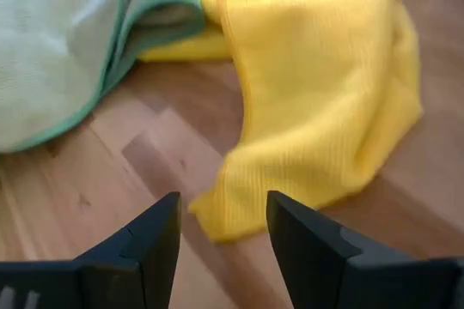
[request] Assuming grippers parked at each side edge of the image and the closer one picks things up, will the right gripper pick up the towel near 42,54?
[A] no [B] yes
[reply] A
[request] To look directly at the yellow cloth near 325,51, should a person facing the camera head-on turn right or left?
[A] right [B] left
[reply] B
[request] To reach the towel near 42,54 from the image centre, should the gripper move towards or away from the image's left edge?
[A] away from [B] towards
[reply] B
